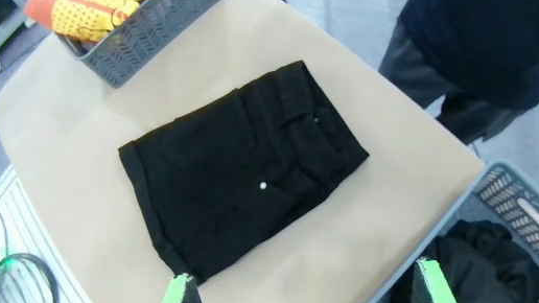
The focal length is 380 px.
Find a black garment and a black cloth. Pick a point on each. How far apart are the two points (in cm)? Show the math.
Black garment: pixel (494, 278), depth: about 40.0 cm
Black cloth: pixel (225, 176), depth: about 52.5 cm
Difference in the image plane: about 35.7 cm
Depth difference = 52.5 - 40.0 = 12.5 cm
Straight-line distance = sqrt(difference in the image plane^2 + depth difference^2) = sqrt(35.7^2 + 12.5^2) = 37.8 cm
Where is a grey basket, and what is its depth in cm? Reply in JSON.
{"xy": [504, 197], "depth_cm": 48.7}
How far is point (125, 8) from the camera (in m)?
0.480
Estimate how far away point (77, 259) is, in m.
0.531
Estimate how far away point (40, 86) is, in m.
0.618
